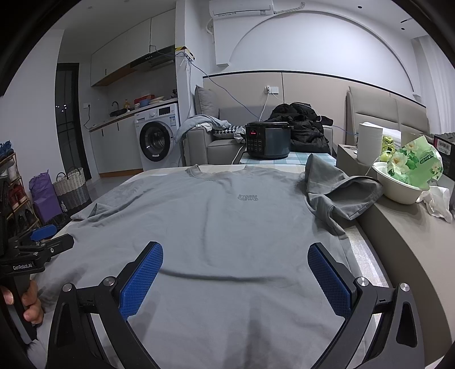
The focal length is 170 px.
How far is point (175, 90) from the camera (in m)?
1.836
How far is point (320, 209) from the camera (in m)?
0.294
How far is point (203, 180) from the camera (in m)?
0.504
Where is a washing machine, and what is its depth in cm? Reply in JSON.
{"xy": [157, 125], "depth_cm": 194.8}
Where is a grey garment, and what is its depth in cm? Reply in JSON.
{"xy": [234, 296], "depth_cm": 17.4}
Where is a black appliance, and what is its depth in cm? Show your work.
Position in the image: (267, 140)
Edges: (245, 141), (290, 140)
Size in the image = sqrt((290 - 245)**2 + (141 - 140)**2) = 45 px
Actual size ~ 27.2 cm
Distance = focal length * actual size / size in the image = 170 * 27.2 / 45 = 102.8 cm
